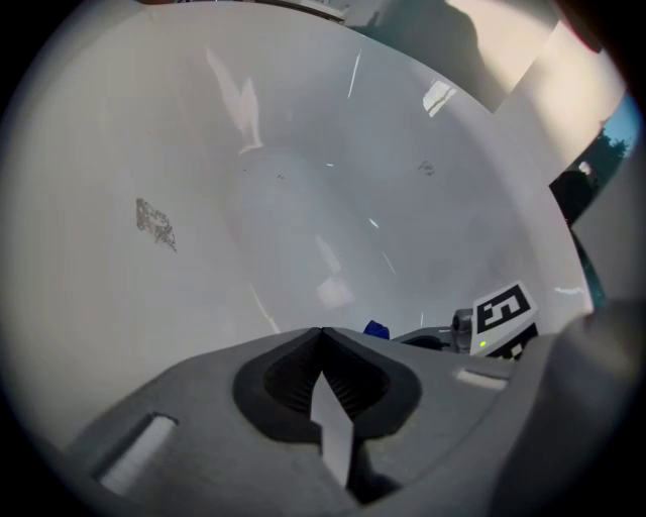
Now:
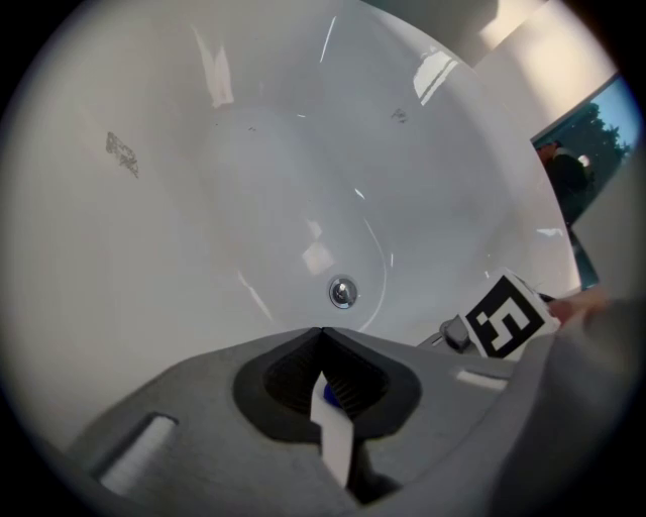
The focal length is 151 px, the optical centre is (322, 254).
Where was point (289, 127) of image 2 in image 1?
[316, 175]
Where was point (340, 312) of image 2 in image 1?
hidden
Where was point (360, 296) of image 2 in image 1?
hidden
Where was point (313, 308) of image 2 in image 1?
hidden
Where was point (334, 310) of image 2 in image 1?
hidden
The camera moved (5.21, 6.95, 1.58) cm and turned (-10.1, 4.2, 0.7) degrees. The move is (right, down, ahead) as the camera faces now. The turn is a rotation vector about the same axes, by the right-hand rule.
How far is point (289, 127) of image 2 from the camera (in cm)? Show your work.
In image 1: (316, 175)
Lens distortion: too large to triangulate
Depth ≈ 40.4 cm
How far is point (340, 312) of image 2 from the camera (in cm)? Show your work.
In image 1: hidden, so can't triangulate
Depth ≈ 33.4 cm
